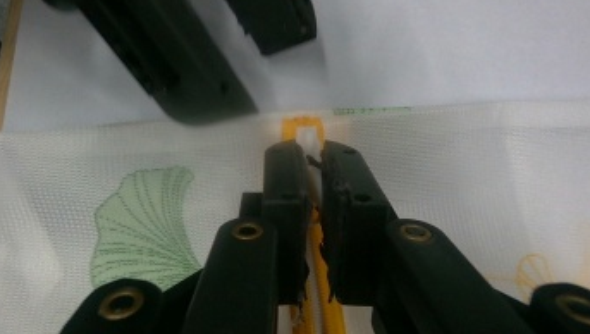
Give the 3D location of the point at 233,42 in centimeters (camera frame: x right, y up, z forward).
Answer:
(-2.4, 4.9, 14.3)

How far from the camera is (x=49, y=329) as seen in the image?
0.101m

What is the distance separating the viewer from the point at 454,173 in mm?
131

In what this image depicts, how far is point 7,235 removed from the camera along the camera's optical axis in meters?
0.109

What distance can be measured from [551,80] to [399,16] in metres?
0.063

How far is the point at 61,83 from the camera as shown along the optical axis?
0.423ft

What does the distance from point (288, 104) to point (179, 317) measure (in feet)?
0.291

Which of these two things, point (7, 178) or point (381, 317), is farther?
point (7, 178)

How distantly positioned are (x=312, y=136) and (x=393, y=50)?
0.058m

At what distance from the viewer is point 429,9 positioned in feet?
0.516

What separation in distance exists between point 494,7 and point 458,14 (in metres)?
0.017

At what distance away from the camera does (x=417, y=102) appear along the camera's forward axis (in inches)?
5.54

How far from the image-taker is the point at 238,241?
67 mm

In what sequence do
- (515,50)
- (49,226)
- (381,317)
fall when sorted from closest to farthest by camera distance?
(381,317) < (49,226) < (515,50)

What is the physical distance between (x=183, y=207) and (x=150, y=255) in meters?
0.017

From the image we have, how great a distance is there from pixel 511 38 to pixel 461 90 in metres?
0.036

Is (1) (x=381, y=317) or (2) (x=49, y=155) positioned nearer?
(1) (x=381, y=317)

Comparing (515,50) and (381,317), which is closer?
(381,317)

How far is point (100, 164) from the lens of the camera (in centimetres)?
11.9

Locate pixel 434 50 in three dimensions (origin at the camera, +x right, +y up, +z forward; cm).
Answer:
(5.5, 4.6, 15.0)

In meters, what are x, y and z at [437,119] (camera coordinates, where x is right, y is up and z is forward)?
(0.051, 0.017, 0.136)

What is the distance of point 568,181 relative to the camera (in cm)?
13.3

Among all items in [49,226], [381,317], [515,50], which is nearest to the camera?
[381,317]
